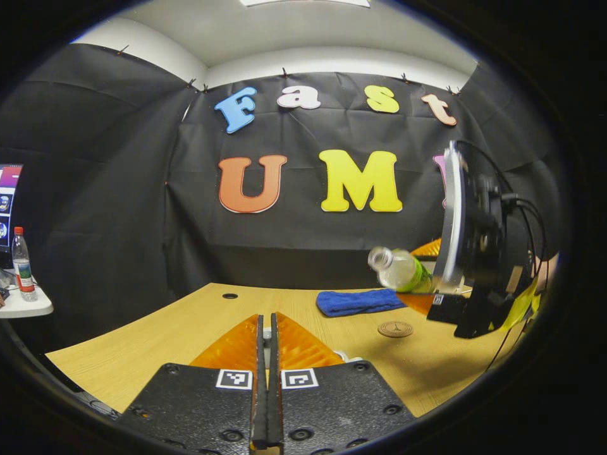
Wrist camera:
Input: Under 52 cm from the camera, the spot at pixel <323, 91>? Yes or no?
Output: No
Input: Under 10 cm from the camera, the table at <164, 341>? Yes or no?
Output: No
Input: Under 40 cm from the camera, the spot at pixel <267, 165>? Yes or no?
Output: No
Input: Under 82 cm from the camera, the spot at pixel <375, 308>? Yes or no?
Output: Yes
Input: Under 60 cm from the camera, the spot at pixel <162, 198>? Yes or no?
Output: No
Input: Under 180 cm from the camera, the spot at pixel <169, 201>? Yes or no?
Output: Yes
